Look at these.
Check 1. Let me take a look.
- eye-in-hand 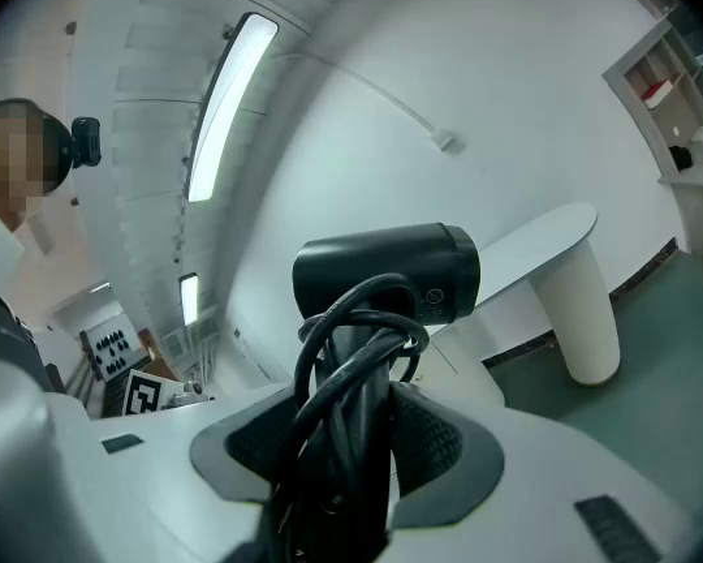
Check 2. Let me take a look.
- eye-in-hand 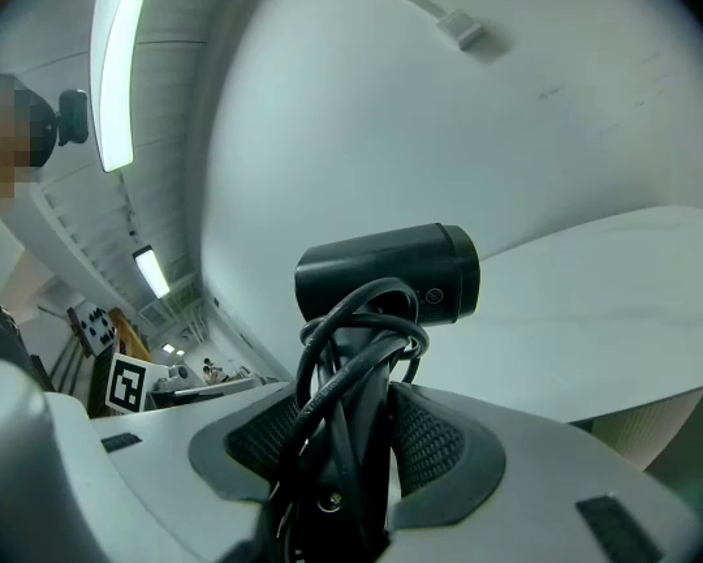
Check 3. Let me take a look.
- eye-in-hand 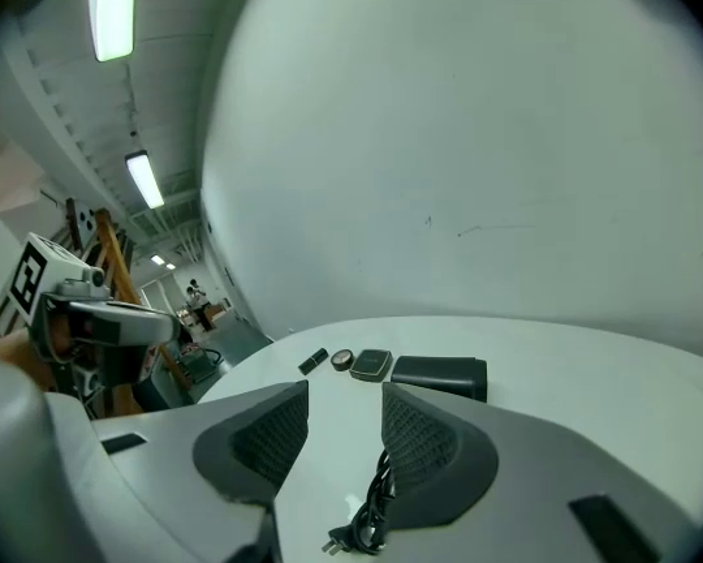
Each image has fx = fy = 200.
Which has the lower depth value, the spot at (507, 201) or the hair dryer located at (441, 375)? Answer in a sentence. The hair dryer located at (441, 375) is in front.
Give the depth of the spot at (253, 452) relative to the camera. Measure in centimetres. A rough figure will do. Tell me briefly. Somewhere near 6 centimeters.
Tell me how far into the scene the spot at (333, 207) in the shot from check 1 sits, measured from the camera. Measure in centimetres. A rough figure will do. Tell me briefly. 133 centimeters from the camera.
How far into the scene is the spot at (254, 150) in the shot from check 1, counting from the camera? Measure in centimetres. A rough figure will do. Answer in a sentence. I'd estimate 149 centimeters.
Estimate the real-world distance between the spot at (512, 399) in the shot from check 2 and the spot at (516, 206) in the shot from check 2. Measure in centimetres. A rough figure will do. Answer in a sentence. They're about 51 centimeters apart.
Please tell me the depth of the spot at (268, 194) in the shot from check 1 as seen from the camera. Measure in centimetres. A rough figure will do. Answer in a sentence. It's 159 centimeters away.
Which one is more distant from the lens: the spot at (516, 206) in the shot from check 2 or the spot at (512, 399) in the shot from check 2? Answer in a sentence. I think the spot at (516, 206) in the shot from check 2.
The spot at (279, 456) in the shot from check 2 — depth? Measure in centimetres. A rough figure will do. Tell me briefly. Estimated at 7 centimeters.
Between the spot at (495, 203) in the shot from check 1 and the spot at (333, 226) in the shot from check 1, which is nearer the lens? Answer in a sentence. It looks like the spot at (495, 203) in the shot from check 1 is nearer.
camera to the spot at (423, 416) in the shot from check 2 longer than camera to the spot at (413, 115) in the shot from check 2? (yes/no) no
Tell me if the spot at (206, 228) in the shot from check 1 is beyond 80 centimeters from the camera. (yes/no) yes
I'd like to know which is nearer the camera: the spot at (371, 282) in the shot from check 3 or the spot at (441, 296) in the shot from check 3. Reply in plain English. Should be the spot at (441, 296) in the shot from check 3.
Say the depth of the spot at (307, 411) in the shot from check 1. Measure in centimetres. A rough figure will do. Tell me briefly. 8 centimeters, roughly.
